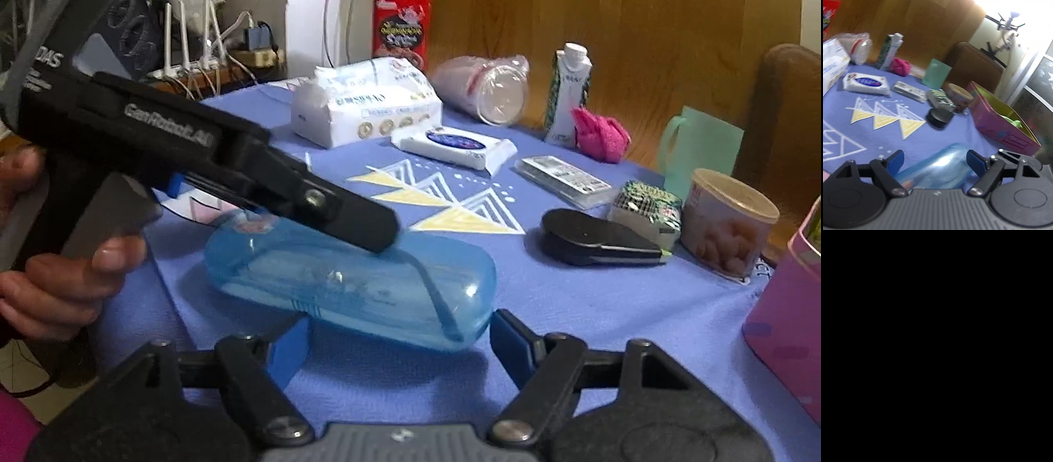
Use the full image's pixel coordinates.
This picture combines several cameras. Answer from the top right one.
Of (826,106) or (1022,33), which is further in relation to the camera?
(1022,33)

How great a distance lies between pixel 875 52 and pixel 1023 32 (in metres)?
0.794

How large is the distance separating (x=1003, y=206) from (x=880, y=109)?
0.222 m

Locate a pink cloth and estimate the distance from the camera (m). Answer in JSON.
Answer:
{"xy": [900, 66], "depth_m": 0.396}

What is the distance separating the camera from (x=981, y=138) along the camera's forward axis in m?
0.319

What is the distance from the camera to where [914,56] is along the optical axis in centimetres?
49.6

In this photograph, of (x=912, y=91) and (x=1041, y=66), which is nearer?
(x=912, y=91)

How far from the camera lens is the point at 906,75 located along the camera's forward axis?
0.423m

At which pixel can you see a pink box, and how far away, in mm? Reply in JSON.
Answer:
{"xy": [1003, 118], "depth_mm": 320}

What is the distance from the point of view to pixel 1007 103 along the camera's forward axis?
0.785 metres

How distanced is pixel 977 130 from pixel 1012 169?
0.267 m

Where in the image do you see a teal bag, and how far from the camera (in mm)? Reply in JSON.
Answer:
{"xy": [936, 74], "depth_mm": 443}

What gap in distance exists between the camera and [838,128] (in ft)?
0.447

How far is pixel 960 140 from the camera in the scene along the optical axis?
26.1 cm

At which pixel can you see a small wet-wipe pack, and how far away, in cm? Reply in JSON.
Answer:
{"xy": [866, 84], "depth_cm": 23.1}

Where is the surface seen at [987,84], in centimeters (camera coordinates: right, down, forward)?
(26.7, -16.8, 66.4)

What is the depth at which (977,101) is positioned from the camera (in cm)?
41.2

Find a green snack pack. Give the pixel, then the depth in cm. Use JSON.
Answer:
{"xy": [941, 100], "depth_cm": 32.6}

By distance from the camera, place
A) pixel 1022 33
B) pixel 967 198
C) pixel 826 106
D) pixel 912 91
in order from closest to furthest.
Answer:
pixel 967 198, pixel 826 106, pixel 912 91, pixel 1022 33

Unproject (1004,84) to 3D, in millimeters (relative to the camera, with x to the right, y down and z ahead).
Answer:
(428, -201, 758)

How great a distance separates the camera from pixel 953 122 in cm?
30.9

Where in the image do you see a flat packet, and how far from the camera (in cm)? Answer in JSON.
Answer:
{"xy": [909, 91], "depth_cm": 30.5}

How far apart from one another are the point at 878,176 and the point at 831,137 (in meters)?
0.108
